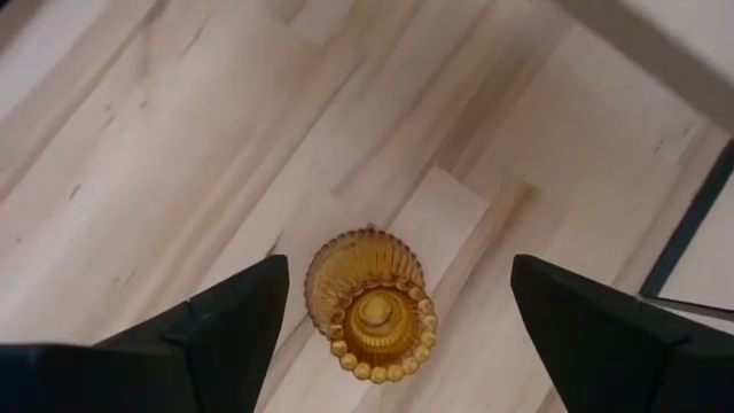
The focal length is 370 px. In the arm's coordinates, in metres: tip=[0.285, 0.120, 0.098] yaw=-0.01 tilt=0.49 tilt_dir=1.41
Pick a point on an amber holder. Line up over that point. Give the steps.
Amber holder: at (369, 303)
Going straight down, the gripper lands at: (374, 268)
Gap right in the picture ≈ -0.008 m
Gap up in the picture ≈ -0.012 m
Picture right, in the arm's axes = (cos(yaw), sin(yaw)) = (cos(-0.01), sin(-0.01)) = (1.000, -0.010)
Picture up, in the arm's axes = (-sin(yaw), cos(yaw)) = (0.010, 1.000)
Move = gap right × picture right + gap up × picture up = -0.008 × (1.000, -0.010) + (-0.012) × (0.010, 1.000) = (-0.008, -0.012) m
Target = tip + move = (0.285, 0.120) + (-0.008, -0.012) = (0.277, 0.108) m
Distance to move = √((-0.008)² + (-0.012)²) = 0.014 m
Lined up to begin with (within 0.02 m)? 0.014 < 0.02, so yes
